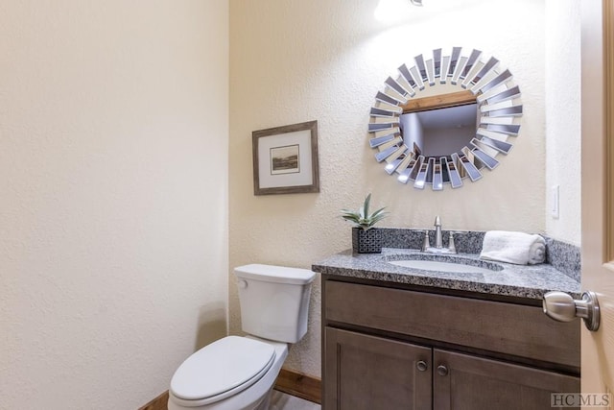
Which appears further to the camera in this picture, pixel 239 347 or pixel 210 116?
pixel 210 116

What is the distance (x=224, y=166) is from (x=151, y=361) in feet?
3.76

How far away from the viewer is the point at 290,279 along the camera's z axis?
1.38m

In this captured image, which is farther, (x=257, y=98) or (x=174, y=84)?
(x=257, y=98)

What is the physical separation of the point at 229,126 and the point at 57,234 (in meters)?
1.12

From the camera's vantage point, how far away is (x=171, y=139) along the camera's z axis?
1.48 meters

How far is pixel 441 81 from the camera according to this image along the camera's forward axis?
1297 millimetres

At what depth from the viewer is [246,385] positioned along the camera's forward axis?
102 centimetres

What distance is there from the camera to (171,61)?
1.49 m

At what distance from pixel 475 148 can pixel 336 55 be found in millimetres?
878

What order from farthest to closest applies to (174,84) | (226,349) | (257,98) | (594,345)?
1. (257,98)
2. (174,84)
3. (226,349)
4. (594,345)

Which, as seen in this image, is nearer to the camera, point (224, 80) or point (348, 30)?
point (348, 30)

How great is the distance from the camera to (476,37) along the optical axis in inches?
48.8

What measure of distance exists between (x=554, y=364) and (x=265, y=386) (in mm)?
949

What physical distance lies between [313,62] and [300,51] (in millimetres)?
122

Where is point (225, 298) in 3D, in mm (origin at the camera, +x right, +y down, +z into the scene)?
(-538, 617, 1841)

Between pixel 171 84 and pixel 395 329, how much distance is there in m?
1.58

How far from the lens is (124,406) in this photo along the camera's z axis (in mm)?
1246

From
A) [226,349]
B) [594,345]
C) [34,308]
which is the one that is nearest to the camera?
[594,345]

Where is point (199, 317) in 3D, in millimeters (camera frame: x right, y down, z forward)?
(-638, 664, 1641)

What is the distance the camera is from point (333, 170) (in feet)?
5.06

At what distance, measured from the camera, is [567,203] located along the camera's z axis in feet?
3.04

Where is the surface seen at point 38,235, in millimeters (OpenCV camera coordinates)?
(-967, 111, 1001)
